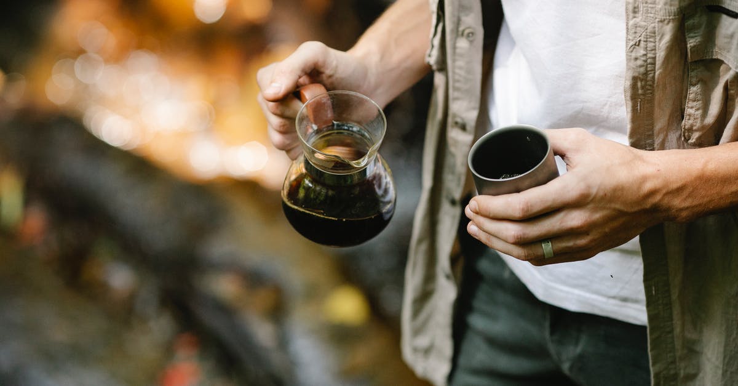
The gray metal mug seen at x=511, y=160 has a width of 7.5 cm.
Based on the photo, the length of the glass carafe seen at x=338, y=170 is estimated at 15.1 cm.
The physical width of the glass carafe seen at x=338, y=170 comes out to 10.0 cm.
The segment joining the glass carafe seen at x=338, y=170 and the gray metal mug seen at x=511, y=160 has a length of 16.2 cm.
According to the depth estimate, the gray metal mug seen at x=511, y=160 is 73.4 cm from the camera.
